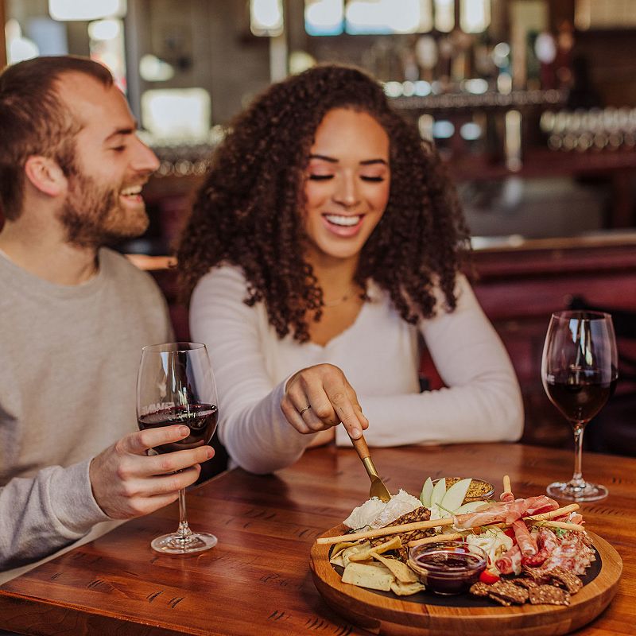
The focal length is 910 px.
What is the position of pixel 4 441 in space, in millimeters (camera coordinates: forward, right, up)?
(1655, -568, -224)

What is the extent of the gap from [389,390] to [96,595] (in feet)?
3.60

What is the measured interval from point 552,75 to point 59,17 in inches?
148

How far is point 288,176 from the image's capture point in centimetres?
203

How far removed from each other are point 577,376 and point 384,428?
433 millimetres

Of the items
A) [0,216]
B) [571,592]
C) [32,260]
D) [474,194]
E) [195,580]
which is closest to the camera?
[571,592]

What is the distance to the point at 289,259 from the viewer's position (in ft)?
6.70

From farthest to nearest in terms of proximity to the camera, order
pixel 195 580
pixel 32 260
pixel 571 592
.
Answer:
pixel 32 260
pixel 195 580
pixel 571 592

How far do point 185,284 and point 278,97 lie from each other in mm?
488

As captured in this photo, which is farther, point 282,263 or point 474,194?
point 474,194

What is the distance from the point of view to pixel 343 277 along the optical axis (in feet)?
7.08

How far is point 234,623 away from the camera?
3.27 feet

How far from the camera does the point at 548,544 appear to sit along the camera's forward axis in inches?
39.4

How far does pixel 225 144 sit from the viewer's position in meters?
2.24

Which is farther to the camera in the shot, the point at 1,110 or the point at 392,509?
the point at 1,110

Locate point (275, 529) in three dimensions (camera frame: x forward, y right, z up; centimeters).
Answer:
(129, -6, -30)

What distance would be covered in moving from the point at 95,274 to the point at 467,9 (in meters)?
5.30

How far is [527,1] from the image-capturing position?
6758mm

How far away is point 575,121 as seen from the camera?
6188 millimetres

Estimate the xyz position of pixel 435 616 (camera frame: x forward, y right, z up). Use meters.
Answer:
(0.90, 0.12, -0.30)

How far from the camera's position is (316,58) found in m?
6.62

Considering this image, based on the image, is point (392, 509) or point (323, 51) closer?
point (392, 509)

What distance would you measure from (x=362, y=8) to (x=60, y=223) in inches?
203
